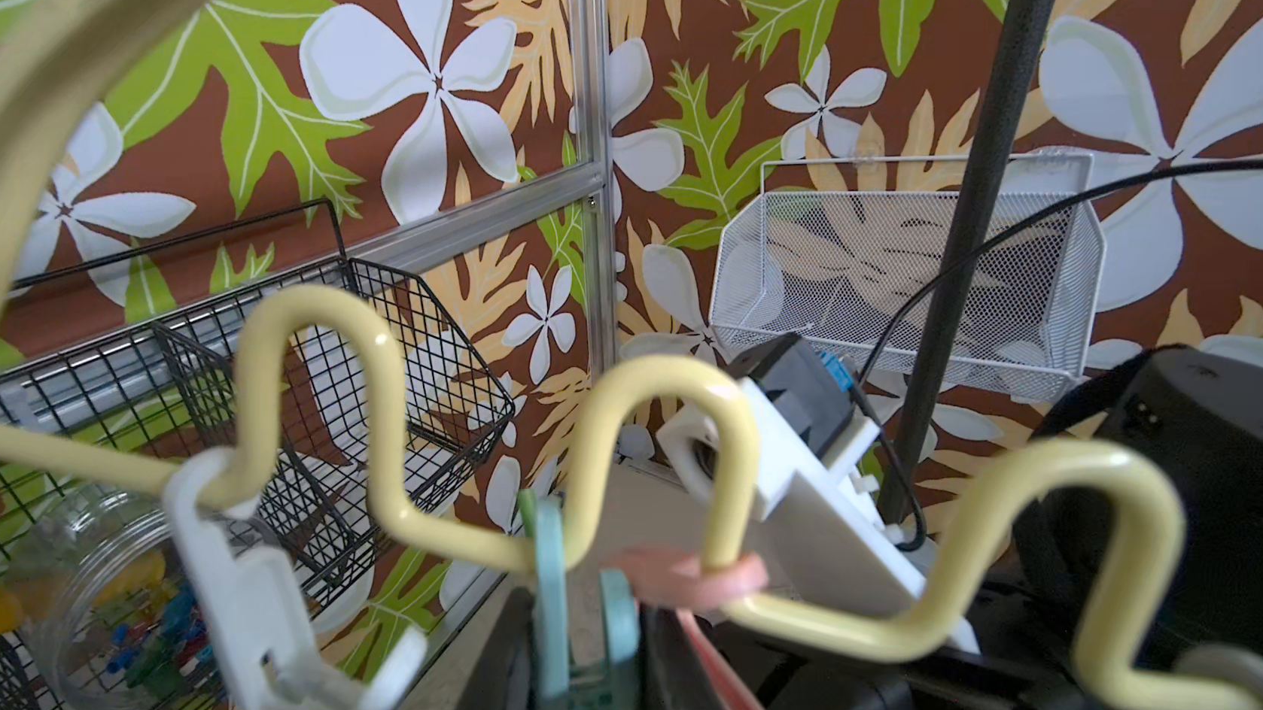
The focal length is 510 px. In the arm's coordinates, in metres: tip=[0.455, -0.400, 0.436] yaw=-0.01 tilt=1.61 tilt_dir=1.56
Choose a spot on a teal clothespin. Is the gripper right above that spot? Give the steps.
Teal clothespin: at (551, 591)
Spot straight below the gripper: (592, 617)
Gap right in the picture ≈ -0.005 m
Gap up in the picture ≈ -0.011 m, after correcting for the viewing angle (in raw pixels, the point is above the landing spot)
Picture right, in the arm's axes = (cos(yaw), sin(yaw)) = (cos(-0.01), sin(-0.01)) = (1.000, -0.010)
Picture up, in the arm's axes = (-sin(yaw), cos(yaw)) = (0.010, 1.000)
Move = gap right × picture right + gap up × picture up = -0.005 × (1.000, -0.010) + (-0.011) × (0.010, 1.000) = (-0.005, -0.011) m
Target = tip + move = (0.455, -0.400) + (-0.005, -0.011) = (0.450, -0.411) m
Distance to move = √((-0.005)² + (-0.011)²) = 0.012 m
Lined up (within 0.02 m)? 0.012 < 0.02, so yes
